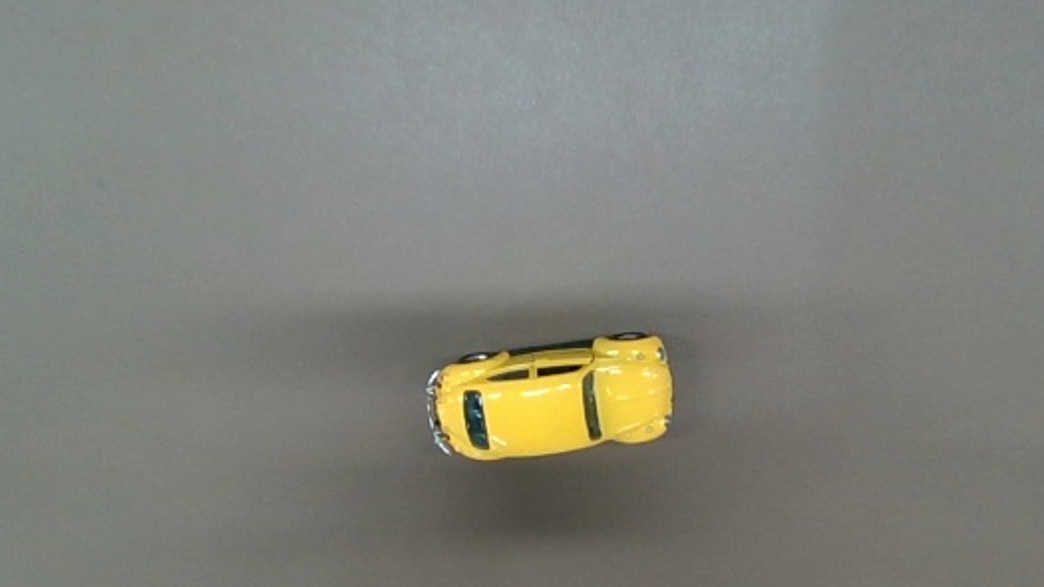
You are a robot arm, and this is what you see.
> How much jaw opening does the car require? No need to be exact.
~47 mm
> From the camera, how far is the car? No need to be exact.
~325 mm
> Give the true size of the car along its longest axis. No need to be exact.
~109 mm
